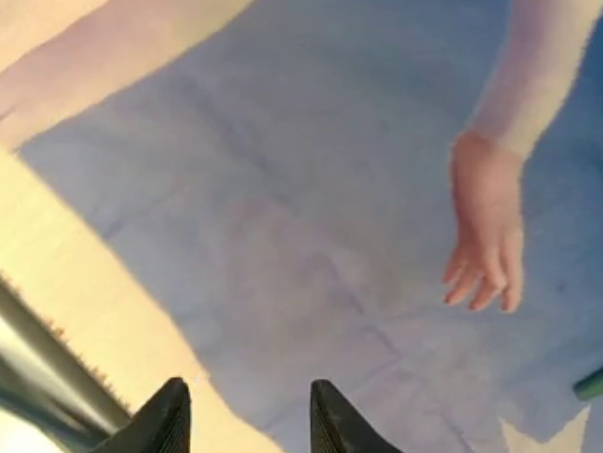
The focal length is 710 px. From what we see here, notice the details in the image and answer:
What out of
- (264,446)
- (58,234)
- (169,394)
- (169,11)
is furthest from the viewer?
(264,446)

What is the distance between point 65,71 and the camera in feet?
0.565

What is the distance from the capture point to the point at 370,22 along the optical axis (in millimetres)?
167

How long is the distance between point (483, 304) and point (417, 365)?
2.6cm

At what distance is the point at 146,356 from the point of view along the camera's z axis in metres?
0.200

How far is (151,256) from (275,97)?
54mm

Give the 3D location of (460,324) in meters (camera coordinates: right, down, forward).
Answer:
(0.044, 0.027, 0.195)

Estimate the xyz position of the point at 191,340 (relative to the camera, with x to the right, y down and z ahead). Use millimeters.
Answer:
(-32, 33, 198)

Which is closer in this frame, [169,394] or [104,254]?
[169,394]

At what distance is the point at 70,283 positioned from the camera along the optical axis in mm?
193

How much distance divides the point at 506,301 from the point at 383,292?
33mm

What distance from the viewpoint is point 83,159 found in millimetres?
180

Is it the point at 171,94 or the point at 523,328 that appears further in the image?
the point at 523,328

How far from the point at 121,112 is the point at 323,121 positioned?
0.050 meters

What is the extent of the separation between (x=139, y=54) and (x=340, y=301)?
0.081 metres

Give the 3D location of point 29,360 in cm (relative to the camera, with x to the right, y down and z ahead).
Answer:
(-8.1, 3.9, 20.1)

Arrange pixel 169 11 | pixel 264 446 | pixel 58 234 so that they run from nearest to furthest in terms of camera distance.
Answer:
1. pixel 169 11
2. pixel 58 234
3. pixel 264 446

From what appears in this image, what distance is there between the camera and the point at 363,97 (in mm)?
173

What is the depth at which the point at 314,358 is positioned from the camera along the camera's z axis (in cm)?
19.9

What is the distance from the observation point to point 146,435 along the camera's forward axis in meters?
0.103

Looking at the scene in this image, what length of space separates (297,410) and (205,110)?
3.57 inches

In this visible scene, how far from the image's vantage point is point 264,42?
0.555 feet

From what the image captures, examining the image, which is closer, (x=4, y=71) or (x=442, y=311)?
(x=4, y=71)
